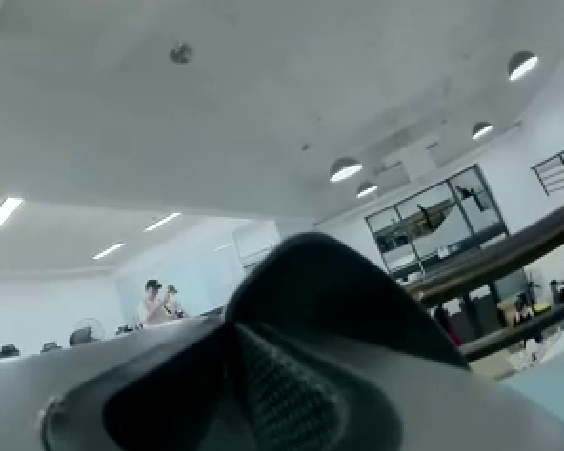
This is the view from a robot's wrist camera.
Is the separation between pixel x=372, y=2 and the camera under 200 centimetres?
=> nope
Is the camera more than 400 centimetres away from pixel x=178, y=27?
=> nope
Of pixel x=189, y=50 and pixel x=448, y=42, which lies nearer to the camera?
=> pixel x=189, y=50
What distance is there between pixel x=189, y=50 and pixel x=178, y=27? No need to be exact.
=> 68 centimetres
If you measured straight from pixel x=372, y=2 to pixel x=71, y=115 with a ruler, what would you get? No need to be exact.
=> 329 centimetres
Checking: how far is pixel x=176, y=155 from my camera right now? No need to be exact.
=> 294 centimetres
